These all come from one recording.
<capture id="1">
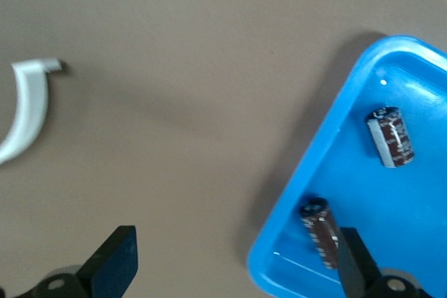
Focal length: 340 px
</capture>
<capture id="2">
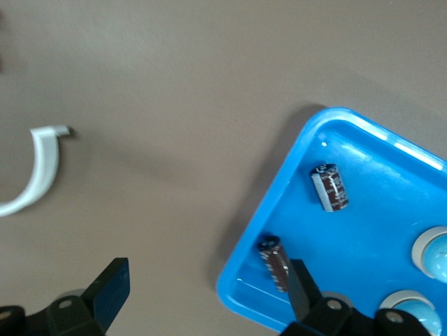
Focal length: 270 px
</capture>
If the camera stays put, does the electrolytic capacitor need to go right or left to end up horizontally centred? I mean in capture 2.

left

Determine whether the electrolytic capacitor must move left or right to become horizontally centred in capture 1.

left

